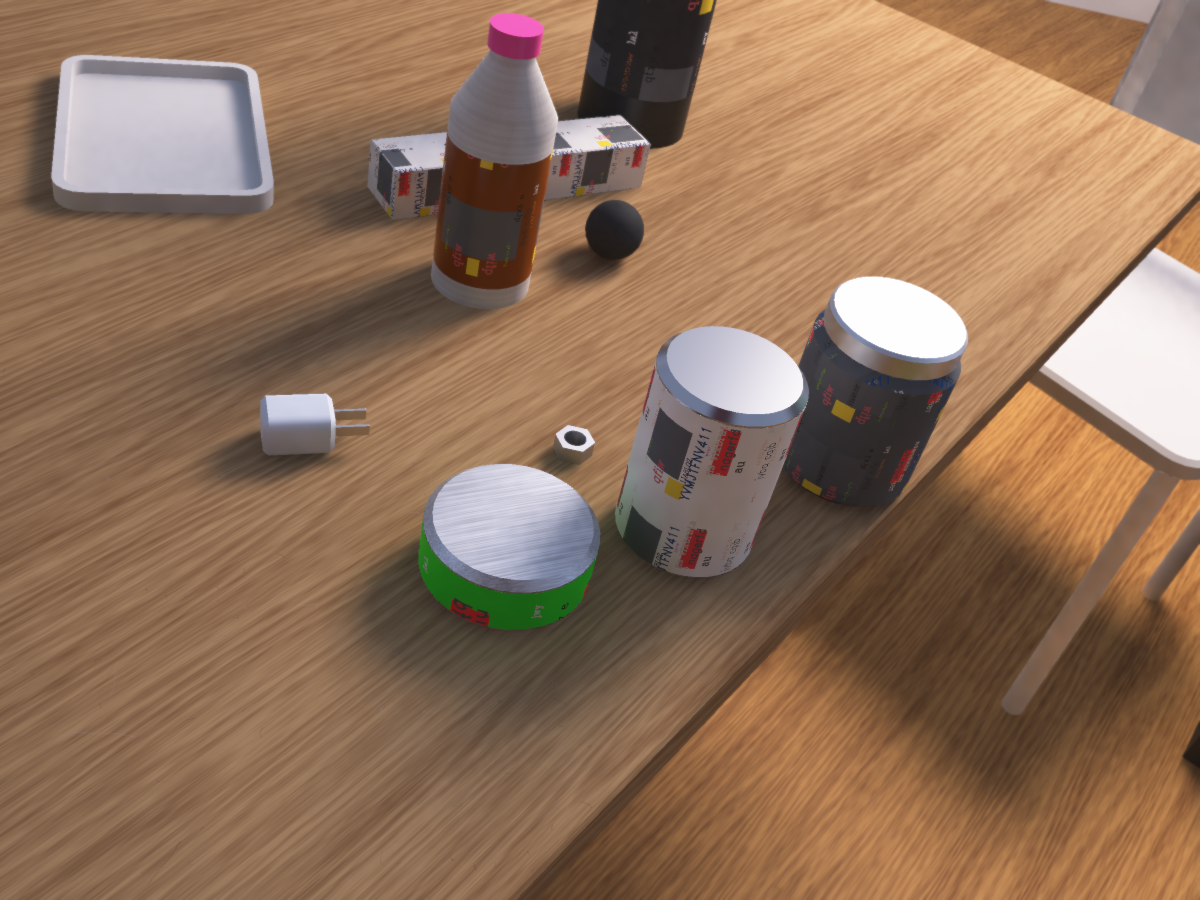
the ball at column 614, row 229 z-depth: 801 millimeters
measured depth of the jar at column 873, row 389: 625 millimeters
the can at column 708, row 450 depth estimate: 559 millimeters
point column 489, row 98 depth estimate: 679 millimeters
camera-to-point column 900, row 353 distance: 614 millimeters
